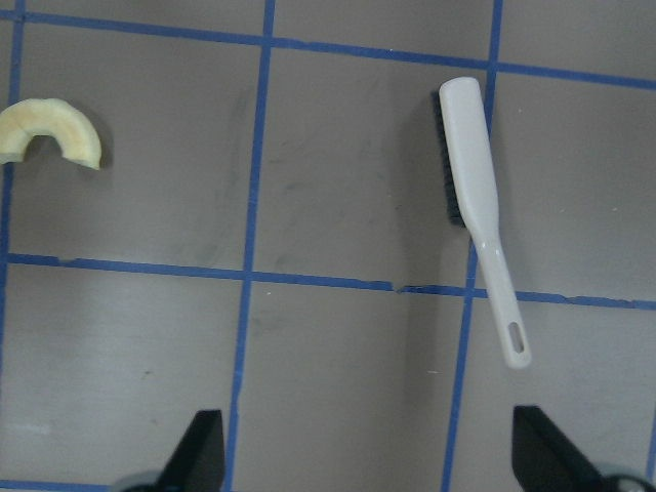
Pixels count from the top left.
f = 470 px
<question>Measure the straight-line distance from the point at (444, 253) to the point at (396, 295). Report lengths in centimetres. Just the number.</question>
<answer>6.9</answer>
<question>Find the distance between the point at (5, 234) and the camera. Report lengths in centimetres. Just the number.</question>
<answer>47.7</answer>
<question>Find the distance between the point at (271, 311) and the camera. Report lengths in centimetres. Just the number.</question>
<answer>50.2</answer>
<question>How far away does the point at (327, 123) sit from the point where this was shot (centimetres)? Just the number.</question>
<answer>49.3</answer>
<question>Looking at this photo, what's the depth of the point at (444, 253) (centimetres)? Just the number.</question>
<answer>51.1</answer>
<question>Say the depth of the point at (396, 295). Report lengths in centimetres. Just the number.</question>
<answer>51.0</answer>
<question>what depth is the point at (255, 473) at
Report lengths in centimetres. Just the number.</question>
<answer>51.2</answer>
